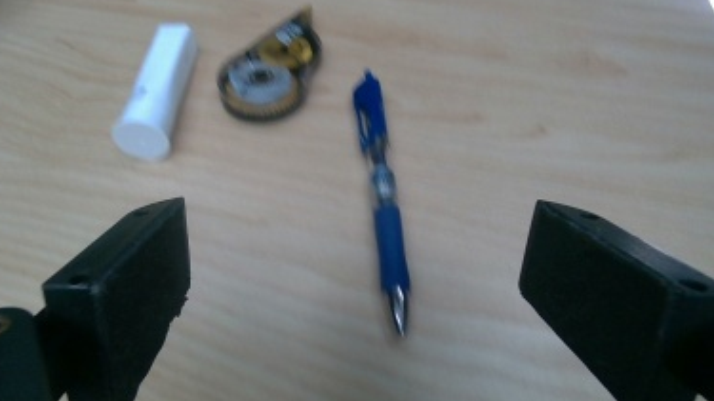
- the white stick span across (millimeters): 24
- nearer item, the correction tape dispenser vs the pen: pen
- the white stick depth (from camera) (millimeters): 207
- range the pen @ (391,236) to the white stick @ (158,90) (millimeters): 135
